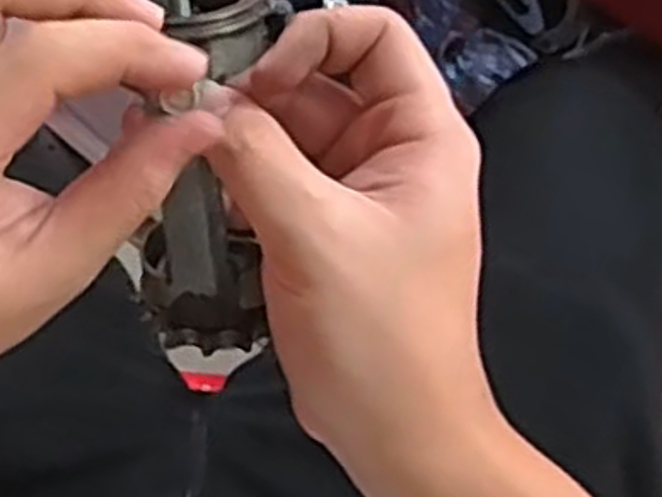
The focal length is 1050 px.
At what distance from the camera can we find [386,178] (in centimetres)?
27.4

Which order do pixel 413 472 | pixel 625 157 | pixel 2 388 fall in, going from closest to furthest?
pixel 413 472 < pixel 2 388 < pixel 625 157

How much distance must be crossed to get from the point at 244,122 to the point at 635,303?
1.001 ft

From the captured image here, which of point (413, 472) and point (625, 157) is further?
point (625, 157)

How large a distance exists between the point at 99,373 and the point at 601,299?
0.244m

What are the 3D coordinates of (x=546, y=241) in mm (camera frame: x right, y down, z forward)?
(100, -4, 502)

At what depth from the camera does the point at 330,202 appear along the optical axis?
0.263 m

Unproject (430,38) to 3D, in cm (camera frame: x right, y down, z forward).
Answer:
(10.2, -21.5, 107.2)

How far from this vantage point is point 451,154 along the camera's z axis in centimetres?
27.8

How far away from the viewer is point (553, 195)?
515mm

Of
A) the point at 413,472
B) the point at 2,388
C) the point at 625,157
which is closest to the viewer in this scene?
the point at 413,472

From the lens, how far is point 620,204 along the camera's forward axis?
53.9 cm

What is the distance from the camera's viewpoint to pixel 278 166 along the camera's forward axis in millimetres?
266

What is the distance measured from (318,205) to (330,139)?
39 mm

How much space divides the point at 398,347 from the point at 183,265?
0.086 meters

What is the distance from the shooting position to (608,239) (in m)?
0.525

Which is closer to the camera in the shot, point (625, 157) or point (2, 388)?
point (2, 388)

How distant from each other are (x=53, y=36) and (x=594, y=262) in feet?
1.137

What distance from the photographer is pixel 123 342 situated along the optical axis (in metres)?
0.542

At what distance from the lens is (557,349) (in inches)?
19.06

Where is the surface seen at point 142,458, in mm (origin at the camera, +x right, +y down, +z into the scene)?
(-85, 94, 476)

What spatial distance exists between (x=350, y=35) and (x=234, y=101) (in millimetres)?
36
